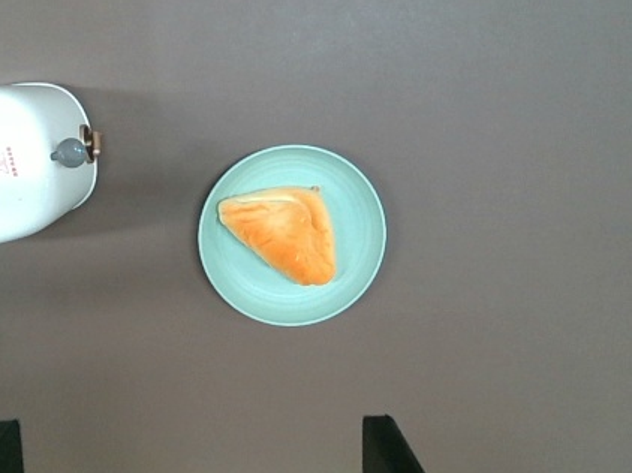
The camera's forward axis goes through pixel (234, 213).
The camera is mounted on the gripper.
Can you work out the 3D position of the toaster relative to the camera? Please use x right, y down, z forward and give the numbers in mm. [-172, -30, 459]
